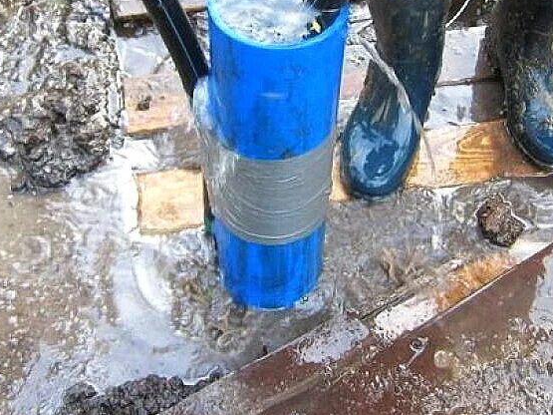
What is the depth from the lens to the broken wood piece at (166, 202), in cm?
182.0
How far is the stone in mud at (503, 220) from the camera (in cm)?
180.1
